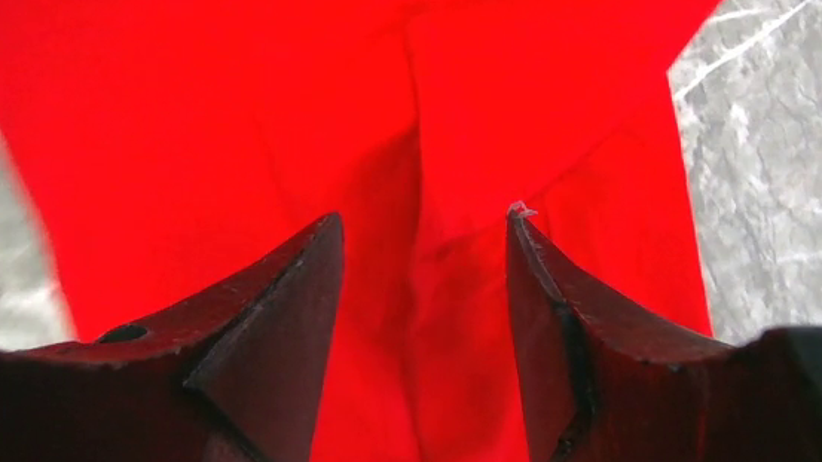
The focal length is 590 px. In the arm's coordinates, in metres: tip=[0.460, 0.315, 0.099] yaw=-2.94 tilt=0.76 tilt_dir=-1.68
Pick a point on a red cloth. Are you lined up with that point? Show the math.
Red cloth: pixel (406, 17)
Going straight down, the gripper lands at: (378, 179)
Error right in the image: about 0.011 m
Error up in the image: about 0.057 m
Image right, in the arm's axes = (cos(yaw), sin(yaw)) = (cos(-2.94), sin(-2.94)) = (-0.980, -0.200)
Image up, in the arm's axes = (-sin(yaw), cos(yaw)) = (0.200, -0.980)
Move = error right * image right + error up * image up = 0.011 * (-0.980, -0.200) + 0.057 * (0.200, -0.980) = (0.001, -0.058) m
Target = tip + move = (0.460, 0.315) + (0.001, -0.058) = (0.461, 0.257) m
Length of the move = sqrt(0.001^2 + (-0.058)^2) = 0.058 m
Lined up (within 0.02 m)? 0.058 >= 0.02, so no
